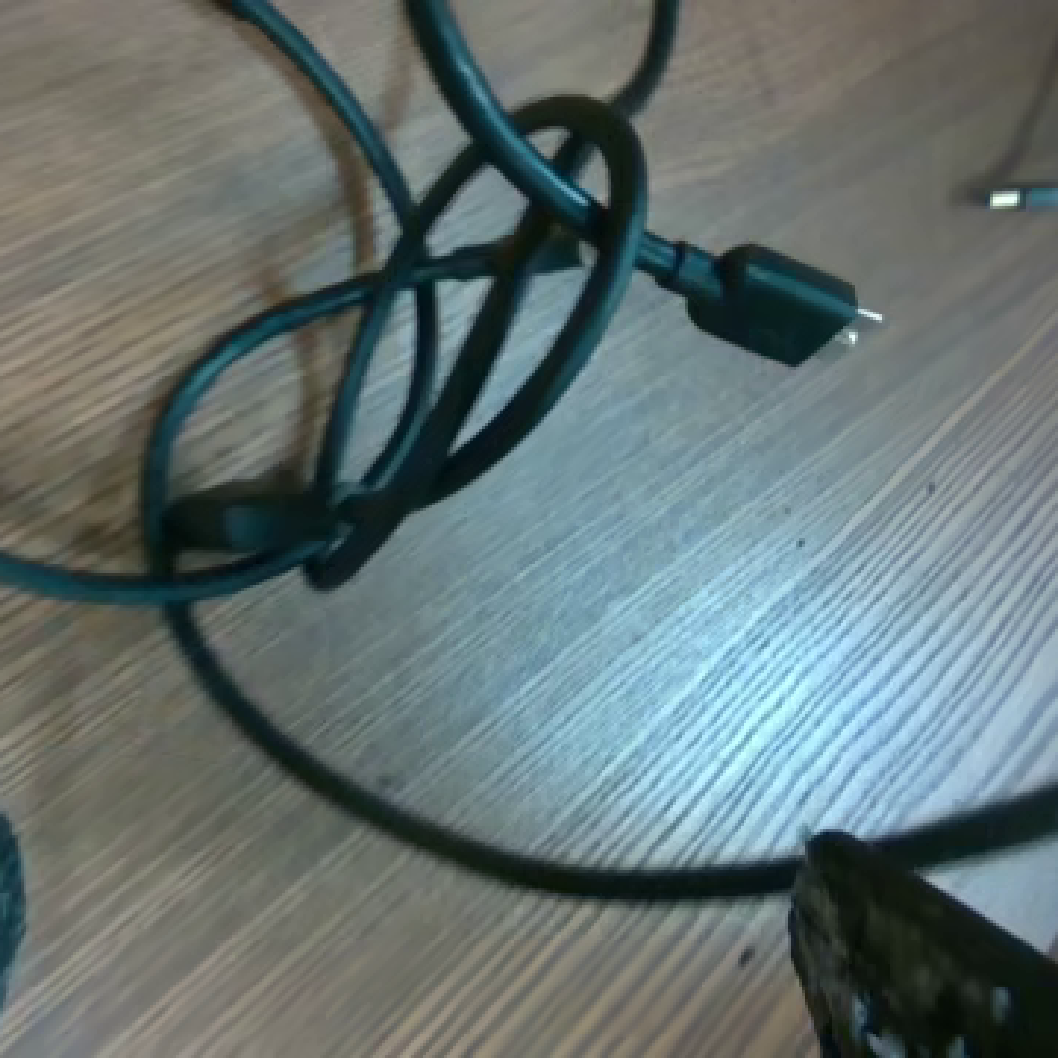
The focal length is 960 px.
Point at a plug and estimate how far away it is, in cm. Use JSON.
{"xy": [768, 304], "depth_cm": 14.0}
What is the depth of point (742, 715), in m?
0.282
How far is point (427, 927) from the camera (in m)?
0.227
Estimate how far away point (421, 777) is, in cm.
22.7
